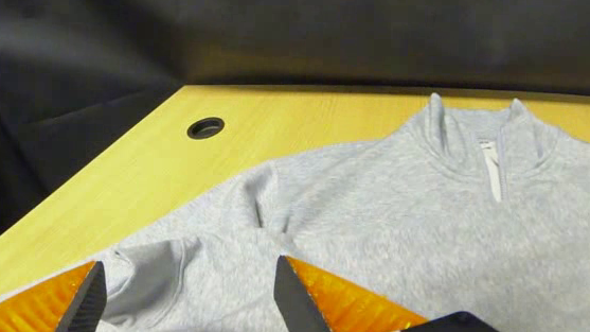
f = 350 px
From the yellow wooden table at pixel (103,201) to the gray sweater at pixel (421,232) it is 33 cm.
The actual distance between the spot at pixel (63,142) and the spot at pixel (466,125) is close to 64 cm.
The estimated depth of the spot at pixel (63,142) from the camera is 52 cm.
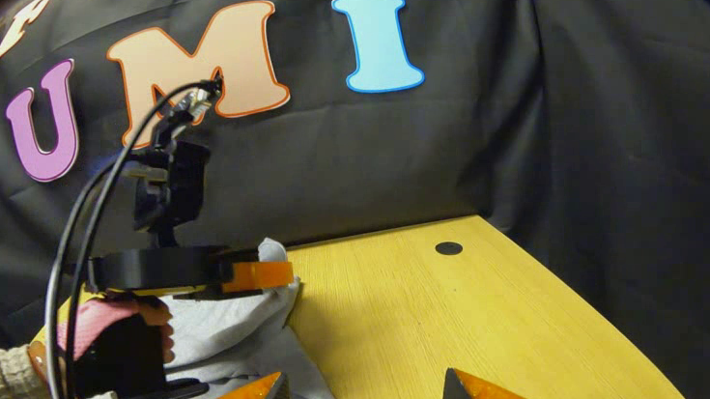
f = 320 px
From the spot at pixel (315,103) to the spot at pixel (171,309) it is 52 cm.
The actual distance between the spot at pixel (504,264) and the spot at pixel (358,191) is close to 34 cm.
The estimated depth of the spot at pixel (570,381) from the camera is 23 cm.
